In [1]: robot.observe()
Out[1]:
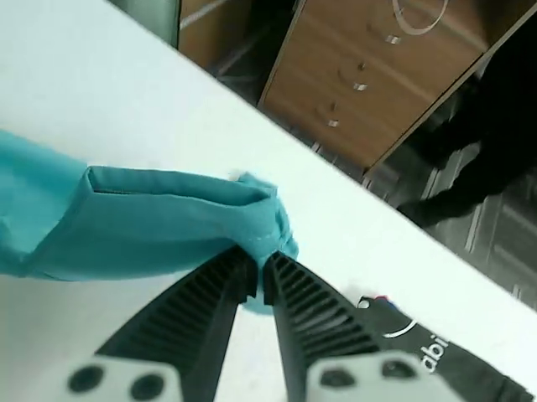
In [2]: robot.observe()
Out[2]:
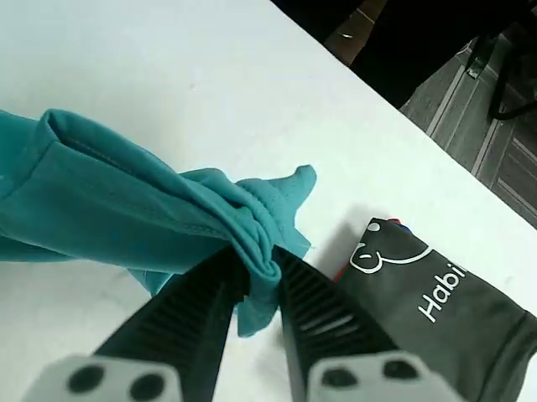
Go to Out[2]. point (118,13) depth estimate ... 14 inches
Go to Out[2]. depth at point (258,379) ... 12 inches
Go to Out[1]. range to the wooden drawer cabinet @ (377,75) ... 49 inches
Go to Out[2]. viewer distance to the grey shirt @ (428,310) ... 12 inches
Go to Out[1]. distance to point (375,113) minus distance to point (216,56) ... -14 inches
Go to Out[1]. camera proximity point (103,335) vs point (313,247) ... point (103,335)
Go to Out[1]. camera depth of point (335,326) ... 4 inches
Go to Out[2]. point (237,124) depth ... 14 inches
